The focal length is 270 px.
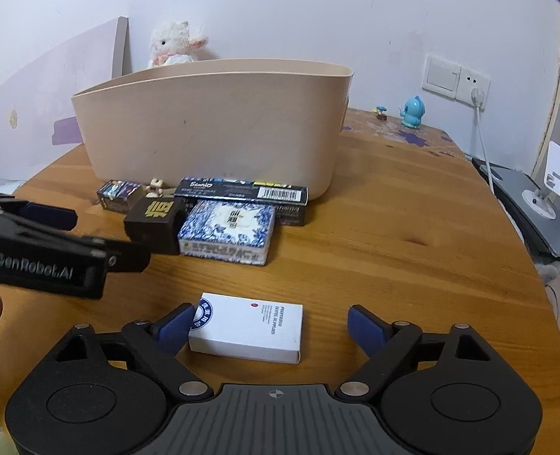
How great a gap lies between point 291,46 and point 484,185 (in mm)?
499

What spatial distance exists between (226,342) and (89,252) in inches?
2.98

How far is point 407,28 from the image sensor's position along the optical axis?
441 millimetres

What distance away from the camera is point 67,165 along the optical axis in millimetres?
349

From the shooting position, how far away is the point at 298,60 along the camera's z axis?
0.326 metres

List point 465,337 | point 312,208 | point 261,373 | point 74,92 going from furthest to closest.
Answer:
point 74,92 > point 312,208 > point 261,373 > point 465,337

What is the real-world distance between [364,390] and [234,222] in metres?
0.154

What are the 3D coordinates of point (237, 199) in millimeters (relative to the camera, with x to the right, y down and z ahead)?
(-34, -22, 216)

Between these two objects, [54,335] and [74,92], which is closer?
[54,335]

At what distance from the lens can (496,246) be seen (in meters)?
0.220

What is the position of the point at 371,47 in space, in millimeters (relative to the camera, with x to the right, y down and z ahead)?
(204, -408, 494)

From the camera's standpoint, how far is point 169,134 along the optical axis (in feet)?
0.692

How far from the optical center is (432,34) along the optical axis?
0.429 metres

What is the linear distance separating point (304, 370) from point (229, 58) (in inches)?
27.09

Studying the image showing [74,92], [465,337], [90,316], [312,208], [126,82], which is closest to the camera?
[465,337]

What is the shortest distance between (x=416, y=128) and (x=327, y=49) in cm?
26.5

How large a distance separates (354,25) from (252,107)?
19.61 inches

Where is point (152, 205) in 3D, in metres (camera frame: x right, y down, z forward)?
(-0.097, -0.018, 0.195)

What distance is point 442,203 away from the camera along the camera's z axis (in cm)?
27.5

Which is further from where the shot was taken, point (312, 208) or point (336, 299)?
point (312, 208)

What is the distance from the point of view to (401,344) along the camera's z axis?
76mm

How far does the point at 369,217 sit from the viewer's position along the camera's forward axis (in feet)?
0.799

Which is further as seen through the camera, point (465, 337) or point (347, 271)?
point (347, 271)
